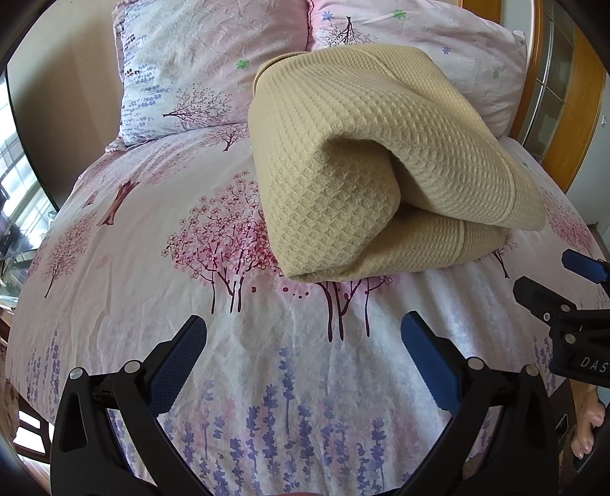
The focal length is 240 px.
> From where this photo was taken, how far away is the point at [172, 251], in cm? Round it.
21 centimeters
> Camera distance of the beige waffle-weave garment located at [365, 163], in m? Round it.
0.10 meters
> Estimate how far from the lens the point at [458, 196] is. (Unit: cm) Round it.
11 centimeters
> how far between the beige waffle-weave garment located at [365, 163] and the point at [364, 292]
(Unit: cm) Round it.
11 centimeters
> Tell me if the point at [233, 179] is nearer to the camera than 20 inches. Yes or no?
yes
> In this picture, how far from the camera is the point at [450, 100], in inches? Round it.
7 inches
